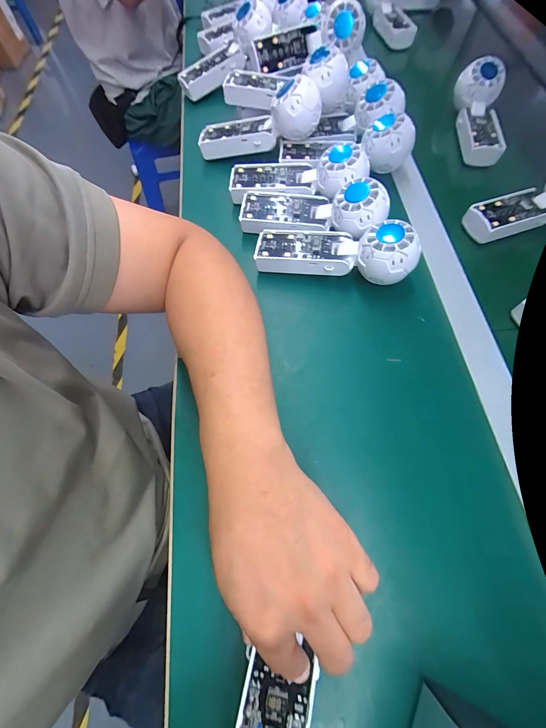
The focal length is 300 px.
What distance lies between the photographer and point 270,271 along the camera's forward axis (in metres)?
0.348

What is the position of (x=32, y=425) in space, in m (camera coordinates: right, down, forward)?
(-0.159, 0.041, 0.196)

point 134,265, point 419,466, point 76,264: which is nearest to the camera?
point 76,264

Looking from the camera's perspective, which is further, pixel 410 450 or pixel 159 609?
pixel 159 609

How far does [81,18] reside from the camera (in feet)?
2.254

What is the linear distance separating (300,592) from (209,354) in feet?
0.514

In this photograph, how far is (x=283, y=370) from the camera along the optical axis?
31.3cm

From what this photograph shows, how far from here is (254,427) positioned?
193 mm

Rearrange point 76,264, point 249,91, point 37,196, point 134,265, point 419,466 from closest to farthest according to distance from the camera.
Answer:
point 37,196 → point 76,264 → point 134,265 → point 419,466 → point 249,91

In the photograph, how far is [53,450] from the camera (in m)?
0.210

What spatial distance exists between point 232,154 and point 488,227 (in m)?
0.351

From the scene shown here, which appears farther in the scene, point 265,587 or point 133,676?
point 133,676

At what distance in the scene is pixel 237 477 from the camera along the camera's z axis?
0.590 ft

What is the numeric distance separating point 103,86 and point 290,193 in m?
0.857

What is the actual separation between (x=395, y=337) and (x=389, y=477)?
143 mm

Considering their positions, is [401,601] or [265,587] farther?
[401,601]

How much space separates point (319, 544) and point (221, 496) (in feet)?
0.208

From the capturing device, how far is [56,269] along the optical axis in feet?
0.659

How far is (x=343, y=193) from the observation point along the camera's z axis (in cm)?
32.9

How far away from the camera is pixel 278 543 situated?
166 mm

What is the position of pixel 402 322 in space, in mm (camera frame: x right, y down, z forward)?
(143, -46, 326)

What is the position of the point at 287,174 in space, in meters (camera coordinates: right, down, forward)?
(0.019, -0.246, 0.383)

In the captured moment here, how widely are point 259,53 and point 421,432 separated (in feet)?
1.886
